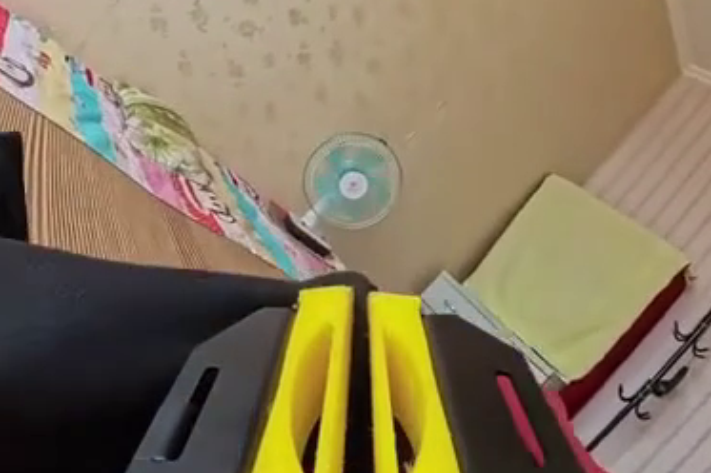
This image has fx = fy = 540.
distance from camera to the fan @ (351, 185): 192 centimeters
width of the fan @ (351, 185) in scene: 35 centimeters
